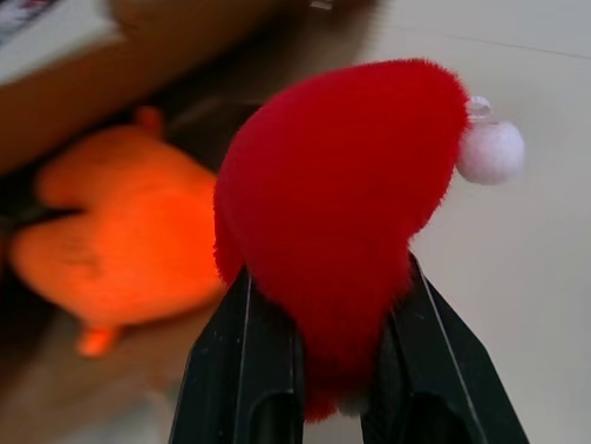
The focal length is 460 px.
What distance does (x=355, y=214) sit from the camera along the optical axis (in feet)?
0.222

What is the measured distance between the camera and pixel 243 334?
6.2cm

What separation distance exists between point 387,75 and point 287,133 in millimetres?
22

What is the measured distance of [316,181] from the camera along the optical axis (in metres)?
0.070

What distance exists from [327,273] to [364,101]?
0.029 metres

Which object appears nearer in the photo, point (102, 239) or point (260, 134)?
point (260, 134)

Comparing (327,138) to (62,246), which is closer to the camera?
(327,138)

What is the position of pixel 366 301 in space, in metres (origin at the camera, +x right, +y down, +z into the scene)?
(0.010, 0.011, 0.065)

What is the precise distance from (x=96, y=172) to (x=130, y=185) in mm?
18

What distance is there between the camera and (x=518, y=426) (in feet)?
0.192

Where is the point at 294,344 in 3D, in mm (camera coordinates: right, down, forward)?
(0, 16, 61)

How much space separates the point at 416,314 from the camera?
65 millimetres

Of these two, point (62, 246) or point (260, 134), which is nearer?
point (260, 134)

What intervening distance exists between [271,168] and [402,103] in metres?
0.024

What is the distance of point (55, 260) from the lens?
178 mm

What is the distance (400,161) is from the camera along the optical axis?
0.071m

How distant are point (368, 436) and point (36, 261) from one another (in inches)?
6.18

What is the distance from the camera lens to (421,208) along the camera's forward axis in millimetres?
71

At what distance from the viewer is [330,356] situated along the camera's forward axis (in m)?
0.067

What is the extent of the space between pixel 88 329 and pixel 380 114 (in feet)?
0.539

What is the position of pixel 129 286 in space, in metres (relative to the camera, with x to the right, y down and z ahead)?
(-0.063, 0.024, 0.175)
